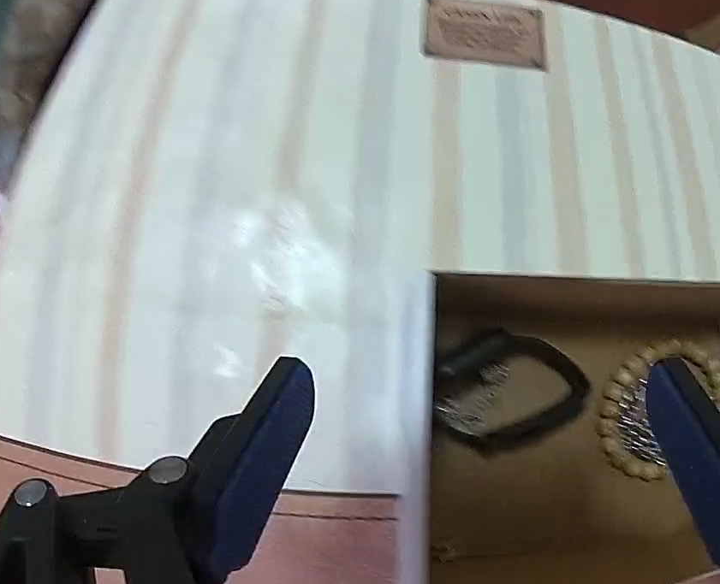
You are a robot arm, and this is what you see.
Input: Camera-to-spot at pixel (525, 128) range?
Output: 263 millimetres
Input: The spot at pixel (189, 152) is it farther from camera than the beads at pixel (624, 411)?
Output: yes
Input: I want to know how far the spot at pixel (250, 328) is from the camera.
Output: 240 millimetres
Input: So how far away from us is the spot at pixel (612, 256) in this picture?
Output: 248 millimetres
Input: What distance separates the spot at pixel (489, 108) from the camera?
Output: 266 millimetres
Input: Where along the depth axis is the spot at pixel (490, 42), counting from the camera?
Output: 276 millimetres
